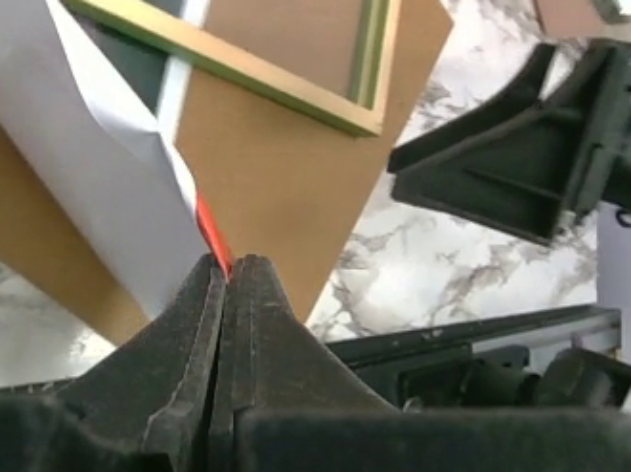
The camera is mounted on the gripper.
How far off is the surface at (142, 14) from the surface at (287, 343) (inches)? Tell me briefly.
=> I get 14.8 inches.
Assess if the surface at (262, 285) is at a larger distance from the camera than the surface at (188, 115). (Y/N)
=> N
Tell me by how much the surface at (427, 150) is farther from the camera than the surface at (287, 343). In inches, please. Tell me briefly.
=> Something like 14.5 inches.
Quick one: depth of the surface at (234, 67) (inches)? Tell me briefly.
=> Estimated at 18.7 inches.
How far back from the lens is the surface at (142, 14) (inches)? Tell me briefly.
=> That's 16.9 inches.
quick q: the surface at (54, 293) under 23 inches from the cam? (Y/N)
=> Y
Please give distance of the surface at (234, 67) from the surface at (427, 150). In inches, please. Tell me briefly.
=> ~5.3 inches
